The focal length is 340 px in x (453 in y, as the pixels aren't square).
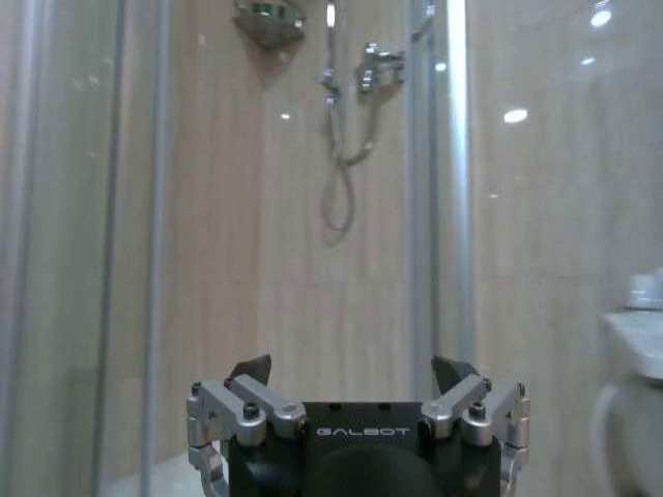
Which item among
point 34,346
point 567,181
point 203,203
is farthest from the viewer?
point 203,203

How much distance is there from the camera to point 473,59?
40.10 inches

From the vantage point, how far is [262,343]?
1360 mm

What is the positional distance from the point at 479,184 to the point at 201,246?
930 millimetres

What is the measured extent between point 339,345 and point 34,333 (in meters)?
0.856

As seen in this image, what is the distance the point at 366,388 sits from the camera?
3.843 ft

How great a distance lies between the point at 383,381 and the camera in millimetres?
1154

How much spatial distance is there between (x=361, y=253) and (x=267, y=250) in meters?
0.420

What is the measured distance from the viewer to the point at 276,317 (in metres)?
1.364

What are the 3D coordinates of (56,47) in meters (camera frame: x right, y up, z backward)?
(-0.696, 0.385, -0.832)

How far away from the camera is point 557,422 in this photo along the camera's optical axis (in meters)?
0.969

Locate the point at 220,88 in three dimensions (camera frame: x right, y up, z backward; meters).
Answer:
(-0.458, 0.489, -1.321)

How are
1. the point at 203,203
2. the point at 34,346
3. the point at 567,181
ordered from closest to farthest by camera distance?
1. the point at 34,346
2. the point at 567,181
3. the point at 203,203

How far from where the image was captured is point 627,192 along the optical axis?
2.917ft

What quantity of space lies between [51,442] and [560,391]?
130.6 centimetres

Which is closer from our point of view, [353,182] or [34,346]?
[34,346]

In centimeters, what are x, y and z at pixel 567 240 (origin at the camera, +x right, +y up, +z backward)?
(67.0, 2.9, -97.9)

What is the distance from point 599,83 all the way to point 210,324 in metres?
1.307

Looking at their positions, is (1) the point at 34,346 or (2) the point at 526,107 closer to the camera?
(1) the point at 34,346

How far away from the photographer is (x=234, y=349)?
4.157 feet

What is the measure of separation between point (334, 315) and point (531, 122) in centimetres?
79.8

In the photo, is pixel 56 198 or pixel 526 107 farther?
pixel 526 107

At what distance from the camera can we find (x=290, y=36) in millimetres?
1488
